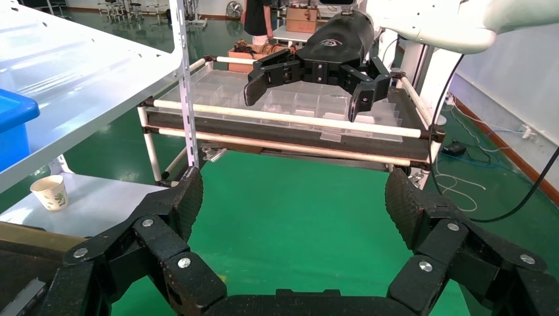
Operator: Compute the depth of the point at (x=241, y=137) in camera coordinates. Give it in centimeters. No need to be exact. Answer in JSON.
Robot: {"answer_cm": 104}
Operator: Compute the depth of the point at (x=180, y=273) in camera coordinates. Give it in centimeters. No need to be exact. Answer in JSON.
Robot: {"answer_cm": 8}
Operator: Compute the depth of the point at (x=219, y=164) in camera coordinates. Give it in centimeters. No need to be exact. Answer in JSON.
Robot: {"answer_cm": 79}
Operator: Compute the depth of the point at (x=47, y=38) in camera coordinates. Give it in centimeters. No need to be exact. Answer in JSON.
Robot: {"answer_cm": 59}
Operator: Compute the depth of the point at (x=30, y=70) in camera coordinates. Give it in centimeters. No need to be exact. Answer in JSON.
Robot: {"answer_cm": 50}
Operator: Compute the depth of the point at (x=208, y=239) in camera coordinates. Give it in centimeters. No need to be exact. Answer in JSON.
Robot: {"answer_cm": 58}
